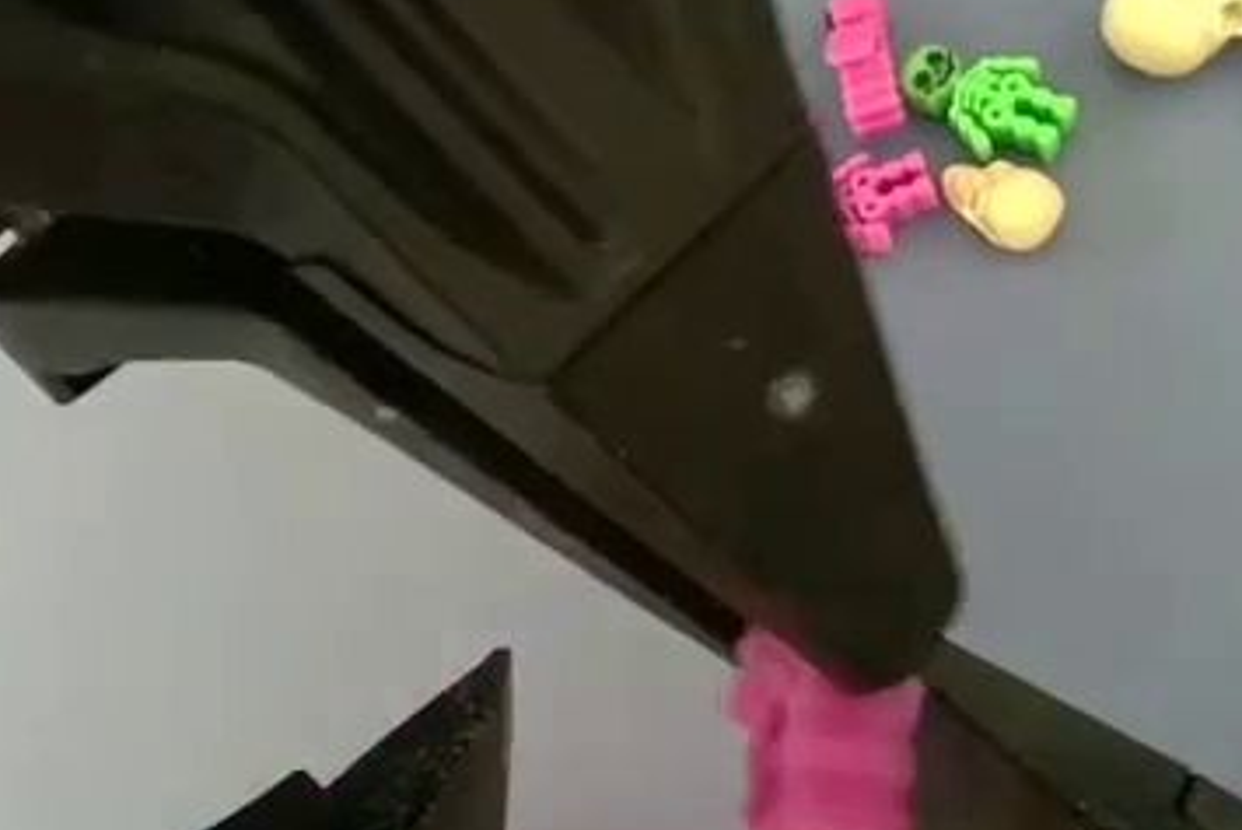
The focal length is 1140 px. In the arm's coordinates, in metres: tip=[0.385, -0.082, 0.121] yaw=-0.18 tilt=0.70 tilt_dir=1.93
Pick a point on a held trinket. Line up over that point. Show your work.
Held trinket: pixel (823, 747)
Spot straight below the gripper: (877, 723)
Error right in the image ≈ 0.018 m, ignoring height (the point only appears left of the landing spot because of the viewpoint)
Error up in the image ≈ -0.007 m
Image right, in the arm's axes = (cos(yaw), sin(yaw)) = (cos(-0.18), sin(-0.18)) = (0.984, -0.179)
Image up, in the arm's axes = (-sin(yaw), cos(yaw)) = (0.179, 0.984)
Move = error right × image right + error up × image up = 0.018 × (0.984, -0.179) + (-0.007) × (0.179, 0.984) = (0.016, -0.010) m
New position = tip + move = (0.385, -0.082) + (0.016, -0.010) = (0.401, -0.092) m
Length of the move = √(0.016² + (-0.010)²) = 0.019 m
Lined up before moving (within 0.02 m)? 0.019 < 0.02, so yes
